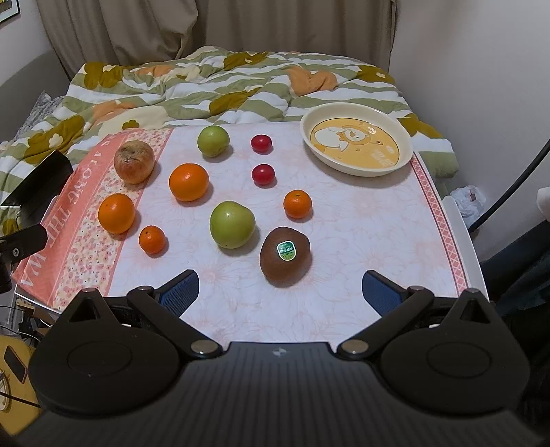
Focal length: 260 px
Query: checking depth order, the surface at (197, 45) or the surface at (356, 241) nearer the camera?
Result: surface at (356, 241)
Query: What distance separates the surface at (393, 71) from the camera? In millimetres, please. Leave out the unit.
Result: 1203
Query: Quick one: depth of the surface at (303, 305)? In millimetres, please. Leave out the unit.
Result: 274
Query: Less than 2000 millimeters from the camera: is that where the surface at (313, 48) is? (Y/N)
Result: Y
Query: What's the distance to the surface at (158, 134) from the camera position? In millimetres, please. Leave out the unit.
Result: 471
